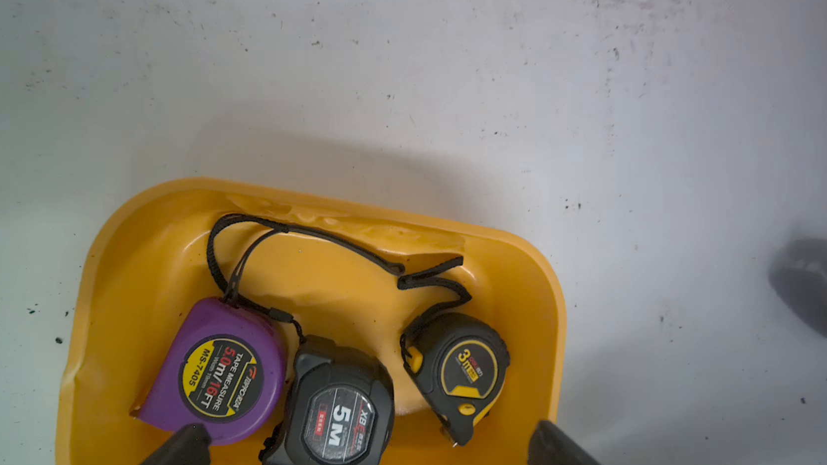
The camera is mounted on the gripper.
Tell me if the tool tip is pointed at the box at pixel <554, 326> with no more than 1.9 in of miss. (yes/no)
No
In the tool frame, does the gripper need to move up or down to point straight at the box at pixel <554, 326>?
Down
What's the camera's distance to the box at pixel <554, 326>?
Around 7.5 in
